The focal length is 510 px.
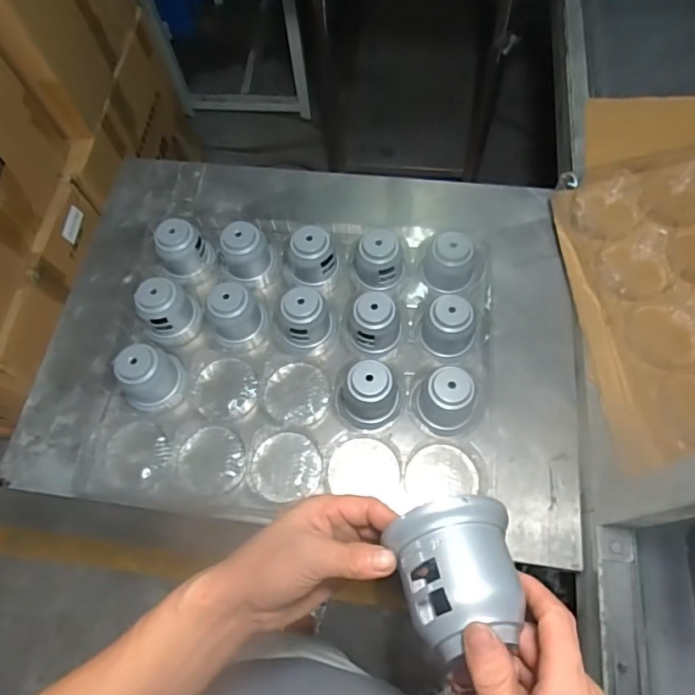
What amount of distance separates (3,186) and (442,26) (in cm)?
145.9

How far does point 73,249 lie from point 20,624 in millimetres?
1142

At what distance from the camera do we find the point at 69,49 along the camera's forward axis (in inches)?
45.53

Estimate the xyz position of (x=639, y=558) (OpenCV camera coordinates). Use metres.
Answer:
(0.353, 0.256, 0.620)

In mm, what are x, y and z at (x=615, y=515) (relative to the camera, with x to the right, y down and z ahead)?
(308, 193, 589)

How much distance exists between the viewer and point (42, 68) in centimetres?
108.7

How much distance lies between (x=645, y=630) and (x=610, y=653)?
5.1 centimetres

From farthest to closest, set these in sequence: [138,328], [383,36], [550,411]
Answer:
[383,36] → [138,328] → [550,411]

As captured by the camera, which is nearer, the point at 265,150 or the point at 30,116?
the point at 30,116

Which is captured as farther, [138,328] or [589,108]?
[589,108]

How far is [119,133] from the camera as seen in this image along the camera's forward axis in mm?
1383

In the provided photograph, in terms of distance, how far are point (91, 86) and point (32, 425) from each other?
0.902 meters

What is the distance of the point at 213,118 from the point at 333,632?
78.14 inches

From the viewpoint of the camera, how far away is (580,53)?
39.80 inches

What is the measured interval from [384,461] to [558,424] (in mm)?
250

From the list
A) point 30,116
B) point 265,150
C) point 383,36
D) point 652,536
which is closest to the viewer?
point 652,536

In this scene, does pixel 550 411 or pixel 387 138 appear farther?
pixel 387 138

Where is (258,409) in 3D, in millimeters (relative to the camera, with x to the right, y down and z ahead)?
(-129, 91, 748)

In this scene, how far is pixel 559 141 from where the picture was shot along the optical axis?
987 mm

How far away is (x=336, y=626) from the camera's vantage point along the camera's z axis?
1.350 m

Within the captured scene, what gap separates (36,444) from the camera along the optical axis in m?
0.758

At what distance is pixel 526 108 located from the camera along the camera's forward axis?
7.633 feet

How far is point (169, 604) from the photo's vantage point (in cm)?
34.8
